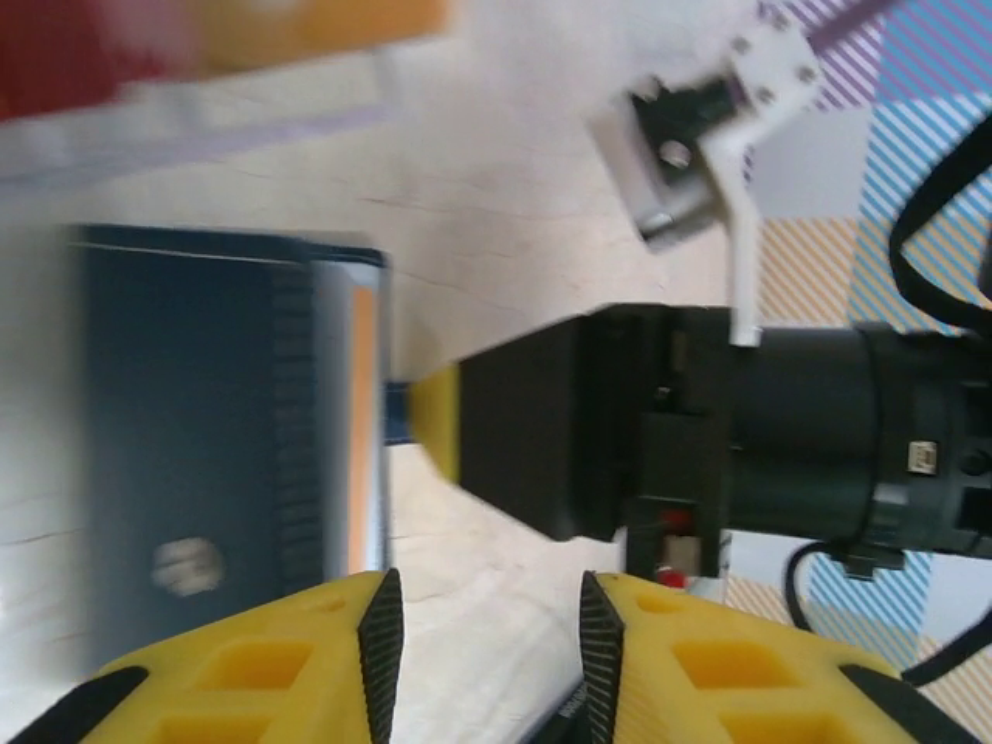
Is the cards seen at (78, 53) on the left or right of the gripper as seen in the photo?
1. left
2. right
1. left
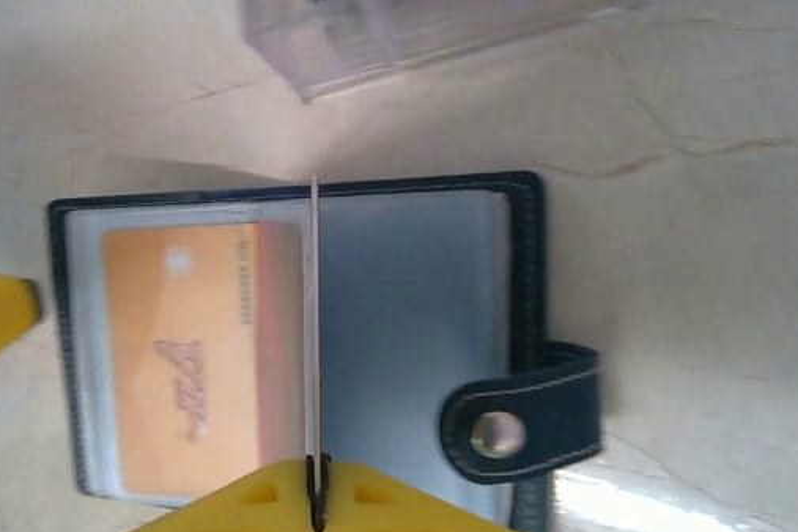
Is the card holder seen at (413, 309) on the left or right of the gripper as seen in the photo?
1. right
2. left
1. right
